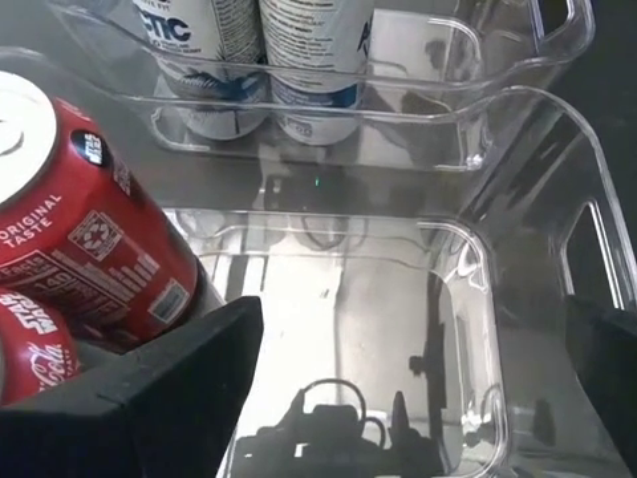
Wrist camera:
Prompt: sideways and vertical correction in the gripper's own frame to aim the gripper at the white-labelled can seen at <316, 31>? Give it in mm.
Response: It's 39 mm left and 80 mm up.

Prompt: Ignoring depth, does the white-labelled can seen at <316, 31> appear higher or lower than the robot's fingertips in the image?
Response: The white-labelled can seen at <316, 31> is higher in the image.

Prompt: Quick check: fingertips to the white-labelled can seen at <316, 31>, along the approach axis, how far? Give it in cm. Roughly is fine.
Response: 12 cm ahead.

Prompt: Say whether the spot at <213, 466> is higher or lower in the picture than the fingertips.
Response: In the picture, the spot at <213, 466> appears lower than the fingertips.

